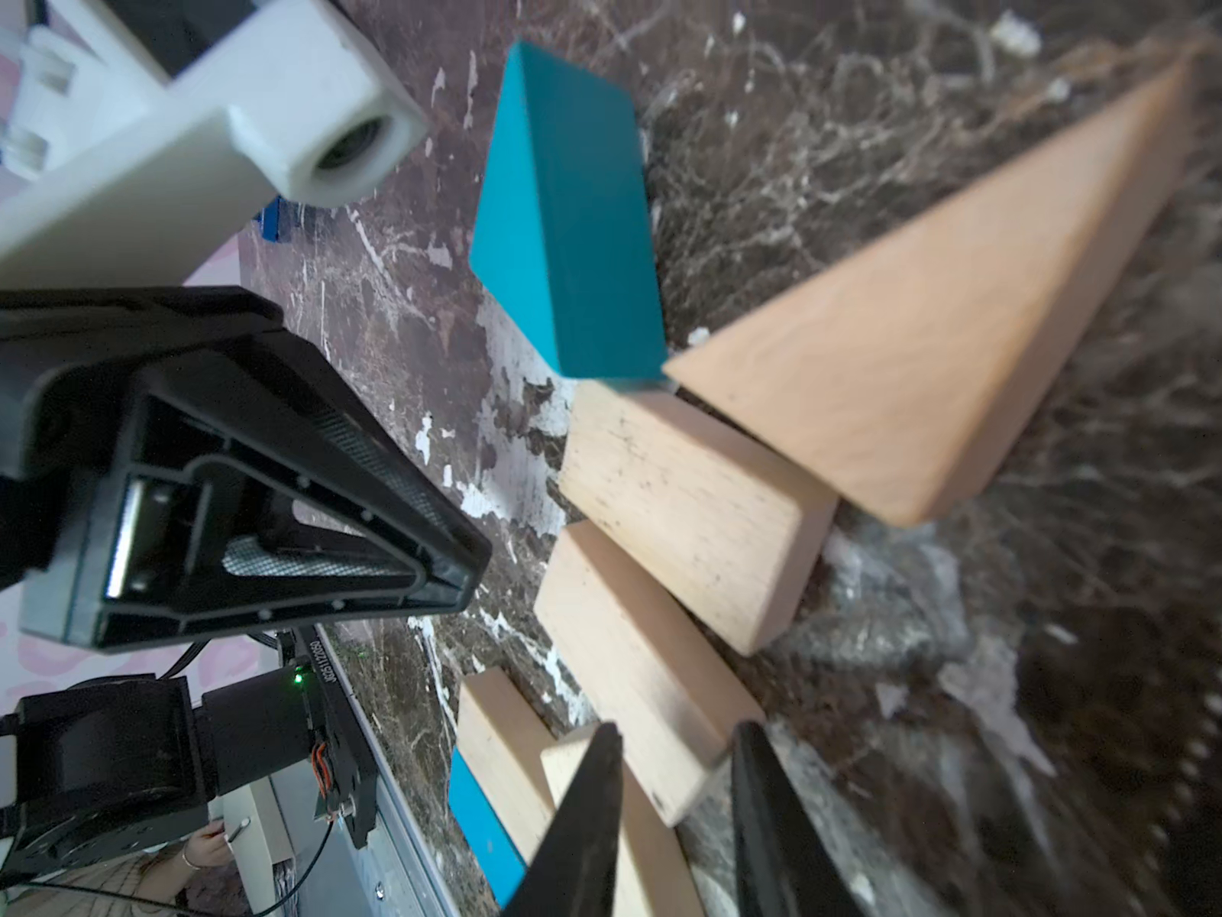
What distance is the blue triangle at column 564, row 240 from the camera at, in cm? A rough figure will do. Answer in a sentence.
From the viewpoint of this photo, the blue triangle at column 564, row 240 is 10 cm away.
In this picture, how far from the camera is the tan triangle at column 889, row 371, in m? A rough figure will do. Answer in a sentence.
The distance from the camera to the tan triangle at column 889, row 371 is 0.05 m.
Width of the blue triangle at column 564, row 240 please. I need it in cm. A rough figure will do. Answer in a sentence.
The width across the blue triangle at column 564, row 240 works out to 4 cm.
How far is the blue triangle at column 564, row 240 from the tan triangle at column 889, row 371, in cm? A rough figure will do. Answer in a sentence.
Measured in 3D, the distance from the blue triangle at column 564, row 240 to the tan triangle at column 889, row 371 is 7 cm.
